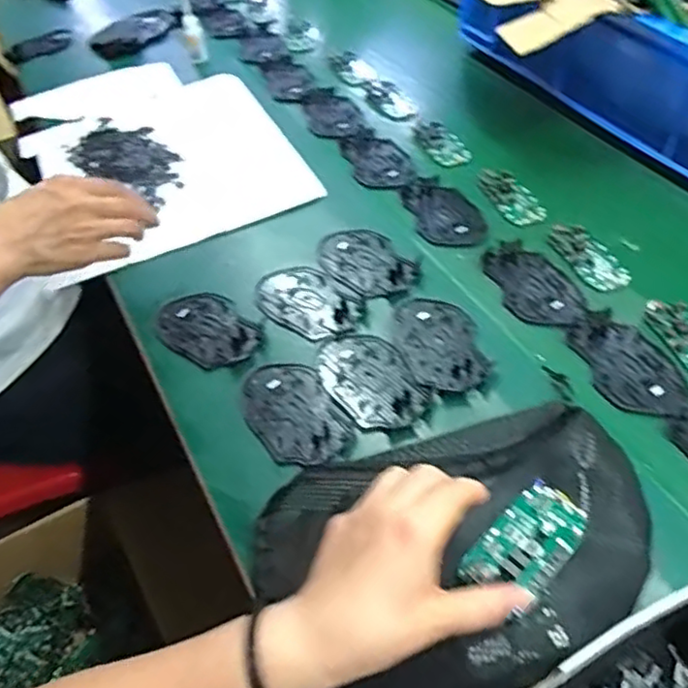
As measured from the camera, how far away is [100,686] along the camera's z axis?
35.0 cm

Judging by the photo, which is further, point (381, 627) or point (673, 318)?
point (673, 318)

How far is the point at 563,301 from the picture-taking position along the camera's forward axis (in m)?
0.613

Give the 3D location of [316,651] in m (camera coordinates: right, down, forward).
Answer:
(-0.014, 0.156, 0.327)

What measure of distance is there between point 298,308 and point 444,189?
0.799 feet

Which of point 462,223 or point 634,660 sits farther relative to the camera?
point 462,223

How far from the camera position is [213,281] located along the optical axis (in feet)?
2.178

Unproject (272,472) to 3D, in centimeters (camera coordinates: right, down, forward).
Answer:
(-5.7, 10.2, 51.3)

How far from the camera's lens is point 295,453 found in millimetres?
522

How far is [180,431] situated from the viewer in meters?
0.555

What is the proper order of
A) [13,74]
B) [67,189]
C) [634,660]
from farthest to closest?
[13,74] > [67,189] > [634,660]

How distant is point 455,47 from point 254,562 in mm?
850

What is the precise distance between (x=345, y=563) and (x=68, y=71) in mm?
962

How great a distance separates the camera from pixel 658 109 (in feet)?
2.319

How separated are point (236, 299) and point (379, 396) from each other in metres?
0.186

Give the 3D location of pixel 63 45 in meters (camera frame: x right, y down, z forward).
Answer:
(-0.443, -0.472, 1.016)

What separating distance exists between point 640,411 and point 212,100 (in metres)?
0.680

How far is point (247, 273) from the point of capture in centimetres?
66.3

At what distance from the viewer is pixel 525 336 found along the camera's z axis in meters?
0.588

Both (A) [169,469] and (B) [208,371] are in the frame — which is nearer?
(B) [208,371]

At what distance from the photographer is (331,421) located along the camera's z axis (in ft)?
1.769

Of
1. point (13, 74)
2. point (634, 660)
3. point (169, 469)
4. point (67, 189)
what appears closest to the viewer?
point (634, 660)

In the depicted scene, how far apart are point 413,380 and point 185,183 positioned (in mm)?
396
